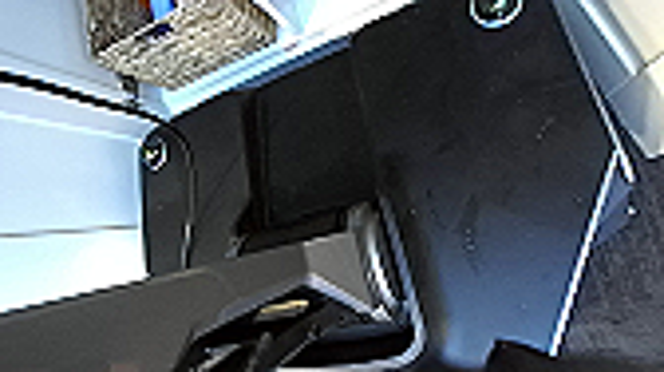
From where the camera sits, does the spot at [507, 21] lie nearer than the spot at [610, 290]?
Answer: Yes
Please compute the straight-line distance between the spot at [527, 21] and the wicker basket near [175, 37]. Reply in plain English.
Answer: Around 56.1 cm, point to point.
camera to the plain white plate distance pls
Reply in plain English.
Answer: I can't tell, because I don't see any plain white plate.
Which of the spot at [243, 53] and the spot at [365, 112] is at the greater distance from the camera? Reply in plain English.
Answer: The spot at [243, 53] is deeper.
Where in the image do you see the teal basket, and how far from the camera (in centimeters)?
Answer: I don't see the teal basket anywhere in the frame.
